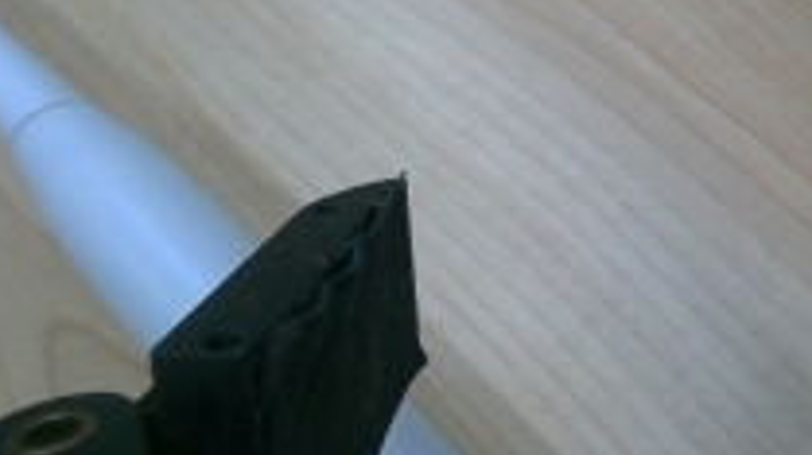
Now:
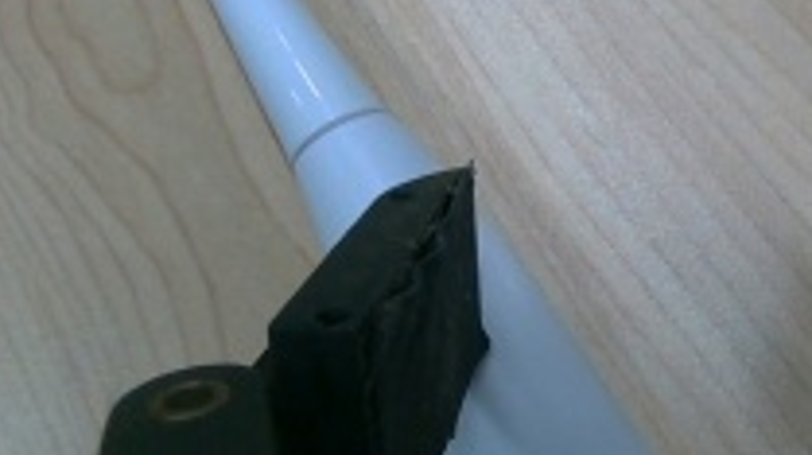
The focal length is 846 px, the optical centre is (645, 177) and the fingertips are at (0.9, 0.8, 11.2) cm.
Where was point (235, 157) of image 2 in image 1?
out of view
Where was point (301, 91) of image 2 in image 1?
[7, 94]
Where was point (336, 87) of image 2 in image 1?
[37, 86]
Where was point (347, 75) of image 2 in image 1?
[49, 78]
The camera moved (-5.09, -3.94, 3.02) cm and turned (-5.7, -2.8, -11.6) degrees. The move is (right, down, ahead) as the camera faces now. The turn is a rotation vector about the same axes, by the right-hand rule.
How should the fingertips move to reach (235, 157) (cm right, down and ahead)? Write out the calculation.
Same point in image 1: out of view, so can't triangulate
Depth by eye ~ 14.0 cm
Right of the camera = (x - centre x) * depth / focal length = (235 - 645) * 14.0 / 846 = -6.8 cm
Down from the camera = (y - centre y) * depth / focal length = (157 - 177) * 14.0 / 846 = -0.3 cm
Offset = (right, down, depth) - fingertips = (-6.8, -0.3, 14.0) - (0.9, 0.8, 11.2) = (-7.7, -1.1, 2.8) cm
Between the fingers? no
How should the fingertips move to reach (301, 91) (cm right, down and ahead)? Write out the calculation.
Same point in image 1: (7, 94)
Lens distortion: small
Without the rotation = (7, 94) rotated by (5.7, 2.8, 11.6) degrees = (94, -109)
Disparity in x = 94 - 301 = -207 px
Pixels from centre = 94 - 645 = -551 px
Depth = (focal length * move right - pixels from centre * move ahead) / disparity = (846 * (-5.09) - (-551) * 3.02) / (-207) = (-4306.14 - (-1664.02)) / (-207) = -2642.12 / (-207) = 12.8 cm
Right of the camera = (x - centre x) * depth / focal length = (301 - 645) * 12.8 / 846 = -5.2 cm
Down from the camera = (y - centre y) * depth / focal length = (91 - 177) * 12.8 / 846 = -1.3 cm
Offset = (right, down, depth) - fingertips = (-5.2, -1.3, 12.8) - (0.9, 0.8, 11.2) = (-6.1, -2.1, 1.6) cm
Between the fingers? no
